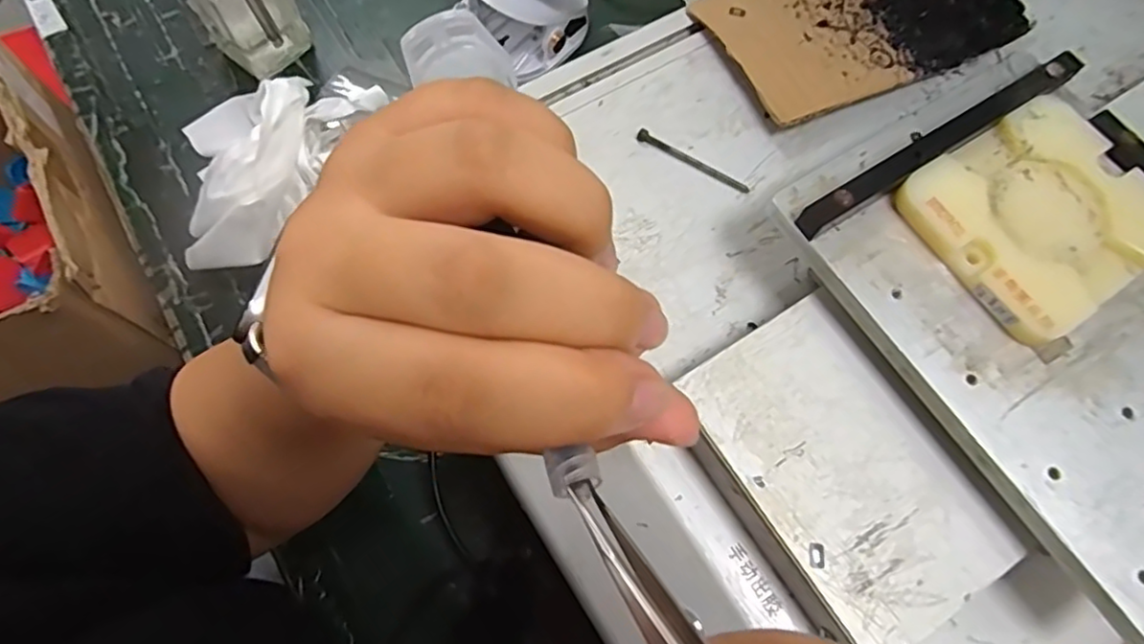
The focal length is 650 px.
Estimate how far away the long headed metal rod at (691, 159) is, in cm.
30.9
